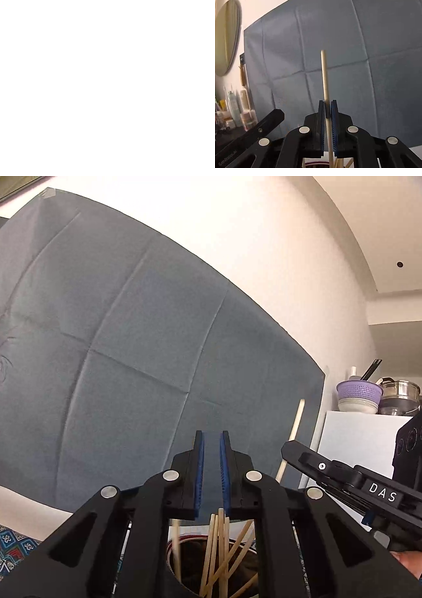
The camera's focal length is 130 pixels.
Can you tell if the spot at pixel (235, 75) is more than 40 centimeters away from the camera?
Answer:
yes
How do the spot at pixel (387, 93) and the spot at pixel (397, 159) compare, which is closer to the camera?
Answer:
spot at pixel (397, 159)
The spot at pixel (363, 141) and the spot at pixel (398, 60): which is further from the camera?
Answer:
spot at pixel (398, 60)
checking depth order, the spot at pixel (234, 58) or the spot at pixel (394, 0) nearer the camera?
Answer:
spot at pixel (394, 0)
